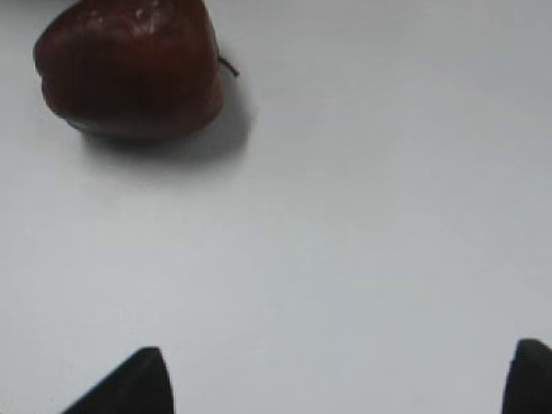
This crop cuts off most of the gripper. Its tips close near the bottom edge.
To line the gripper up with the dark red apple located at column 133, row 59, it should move 83 mm left and 40 mm up.
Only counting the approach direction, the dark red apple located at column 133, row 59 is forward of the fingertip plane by 179 mm.
